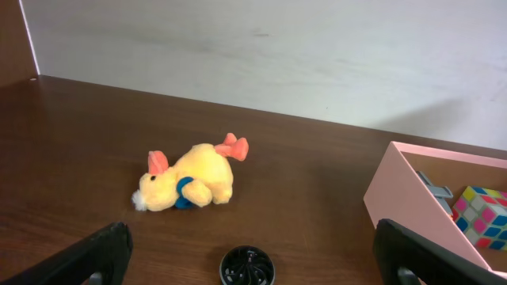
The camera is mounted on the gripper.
Going by the hand-eye camera, the hand must shift toward the black disc down.
From the viewpoint of this photo, the multicoloured puzzle cube is thirty-three centimetres away.
Measured left/right from the fingertips, the yellow plush toy sits eight centimetres left.
